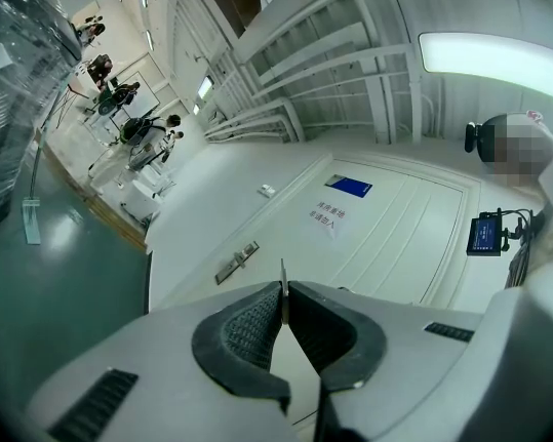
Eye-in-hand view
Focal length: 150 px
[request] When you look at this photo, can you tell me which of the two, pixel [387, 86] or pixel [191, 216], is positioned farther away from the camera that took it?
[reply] Pixel [191, 216]
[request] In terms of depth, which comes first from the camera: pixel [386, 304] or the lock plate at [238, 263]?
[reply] Pixel [386, 304]
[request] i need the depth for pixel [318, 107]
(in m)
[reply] 1.43 m
